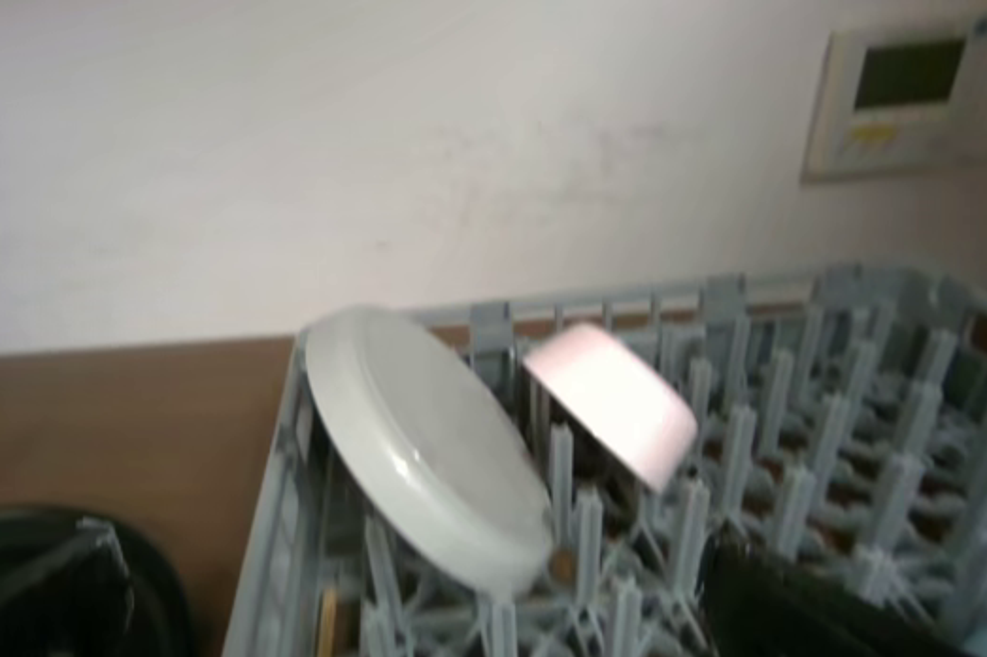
The wooden chopstick at (327, 629) is the target. How far do I shift sideways and vertically to align? Roughly is fine.
Left 5 cm; down 22 cm

From where this photo was taken, how far away is the wooden chopstick at (327, 629)? Roughly is fine.
35 cm

